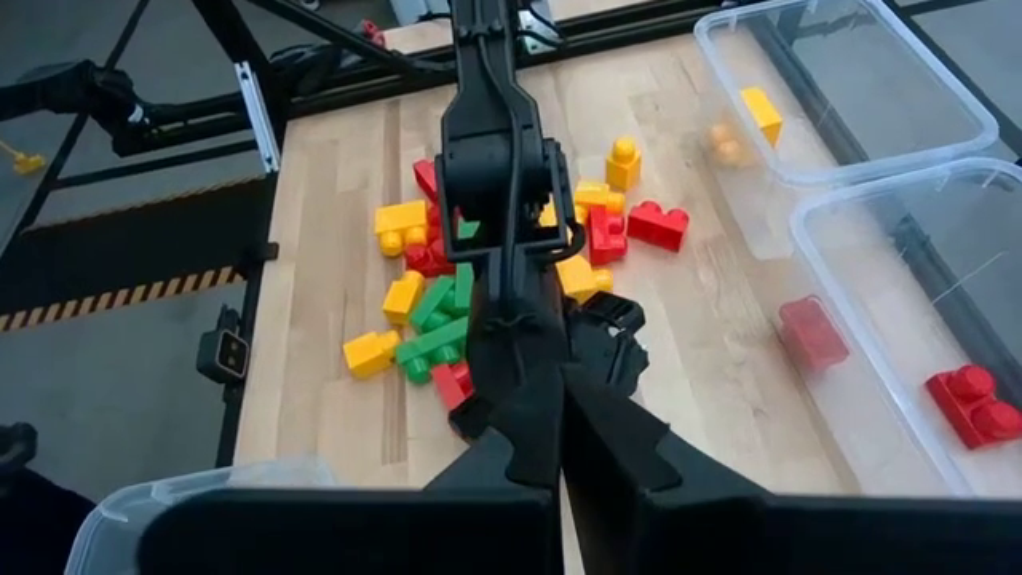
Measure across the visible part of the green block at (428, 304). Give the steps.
True size ≈ 6.7 cm
Opposite edges: (415, 329), (445, 276)
Size in the image = sqrt((445 - 415)^2 + (329 - 276)^2) = 61 px
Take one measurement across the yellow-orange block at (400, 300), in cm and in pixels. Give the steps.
True size ≈ 6.2 cm
Opposite edges: (390, 322), (415, 272)
Size in the image = sqrt((415 - 390)^2 + (322 - 272)^2) = 56 px
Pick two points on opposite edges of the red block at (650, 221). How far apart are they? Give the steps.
True size ≈ 6.3 cm
Opposite edges: (629, 214), (684, 232)
Size in the image = sqrt((684 - 629)^2 + (232 - 214)^2) = 58 px
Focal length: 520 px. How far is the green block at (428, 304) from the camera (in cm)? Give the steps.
Distance from the camera = focal length * true size / size in the image = 520 * 6.7 / 61 = 57.1 cm
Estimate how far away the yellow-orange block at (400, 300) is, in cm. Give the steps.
Distance from the camera = focal length * true size / size in the image = 520 * 6.2 / 56 = 57.6 cm
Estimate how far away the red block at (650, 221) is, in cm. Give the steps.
Distance from the camera = focal length * true size / size in the image = 520 * 6.3 / 58 = 56.5 cm
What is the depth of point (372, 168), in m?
0.724
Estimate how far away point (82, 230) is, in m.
2.014
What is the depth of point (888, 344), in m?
0.491
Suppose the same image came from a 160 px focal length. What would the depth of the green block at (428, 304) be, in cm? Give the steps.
Distance from the camera = focal length * true size / size in the image = 160 * 6.7 / 61 = 17.6 cm
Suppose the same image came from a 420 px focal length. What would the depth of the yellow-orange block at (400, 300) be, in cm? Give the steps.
Distance from the camera = focal length * true size / size in the image = 420 * 6.2 / 56 = 46.5 cm
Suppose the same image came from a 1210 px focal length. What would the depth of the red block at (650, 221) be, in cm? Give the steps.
Distance from the camera = focal length * true size / size in the image = 1210 * 6.3 / 58 = 131.4 cm
